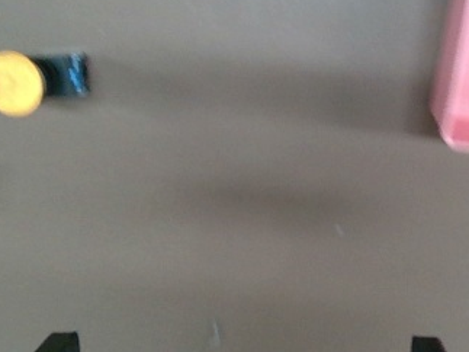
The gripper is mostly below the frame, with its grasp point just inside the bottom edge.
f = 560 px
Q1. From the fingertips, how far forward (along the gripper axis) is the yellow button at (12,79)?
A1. 192 millimeters

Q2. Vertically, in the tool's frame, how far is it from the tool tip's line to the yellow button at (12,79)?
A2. 79 millimeters up

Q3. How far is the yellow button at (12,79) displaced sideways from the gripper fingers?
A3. 157 millimeters to the left

